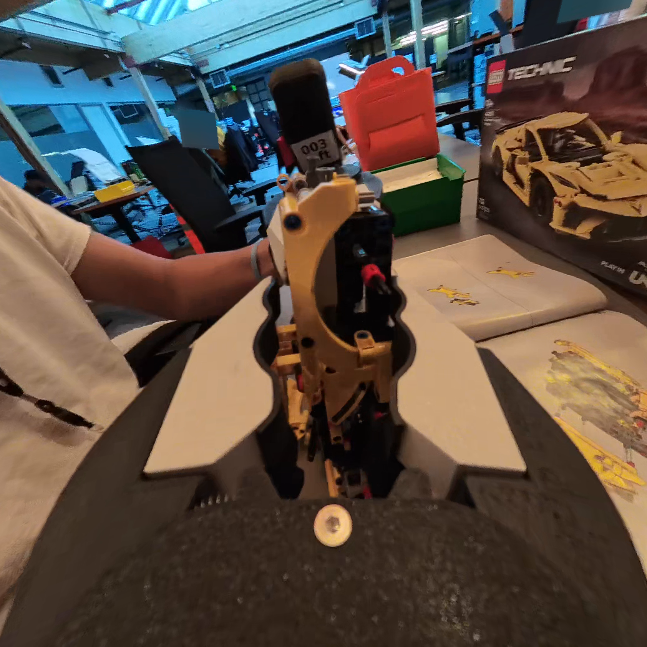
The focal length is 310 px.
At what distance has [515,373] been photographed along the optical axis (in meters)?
0.30

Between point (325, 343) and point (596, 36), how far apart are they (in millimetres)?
468

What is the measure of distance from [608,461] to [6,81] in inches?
310.13

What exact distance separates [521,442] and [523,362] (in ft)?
0.97

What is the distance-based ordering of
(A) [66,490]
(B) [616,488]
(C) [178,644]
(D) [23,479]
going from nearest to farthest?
(C) [178,644] < (A) [66,490] < (B) [616,488] < (D) [23,479]

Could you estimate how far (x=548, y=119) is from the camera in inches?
15.27

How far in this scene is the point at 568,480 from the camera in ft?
0.19

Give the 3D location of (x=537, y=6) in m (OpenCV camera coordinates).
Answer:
(0.802, -1.190, 1.067)

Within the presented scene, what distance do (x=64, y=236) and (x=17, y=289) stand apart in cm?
10.3

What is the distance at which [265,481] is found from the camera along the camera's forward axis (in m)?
0.06

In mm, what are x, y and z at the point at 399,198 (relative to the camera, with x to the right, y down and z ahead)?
(152, -249, 596)

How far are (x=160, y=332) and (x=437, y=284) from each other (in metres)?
0.53

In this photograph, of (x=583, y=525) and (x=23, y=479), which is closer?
(x=583, y=525)

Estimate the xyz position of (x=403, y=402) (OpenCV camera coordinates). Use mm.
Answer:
(20, 19, 75)

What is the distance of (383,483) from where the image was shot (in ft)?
0.54

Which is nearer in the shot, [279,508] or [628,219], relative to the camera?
[279,508]

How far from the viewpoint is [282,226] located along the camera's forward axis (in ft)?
0.34

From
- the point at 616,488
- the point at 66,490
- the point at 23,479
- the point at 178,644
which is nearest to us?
the point at 178,644

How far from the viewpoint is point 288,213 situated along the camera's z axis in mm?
104

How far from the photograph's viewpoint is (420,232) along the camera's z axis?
64.4 cm

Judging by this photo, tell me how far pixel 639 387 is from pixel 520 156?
0.37m

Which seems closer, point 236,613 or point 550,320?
point 236,613

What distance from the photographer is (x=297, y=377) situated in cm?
14.5
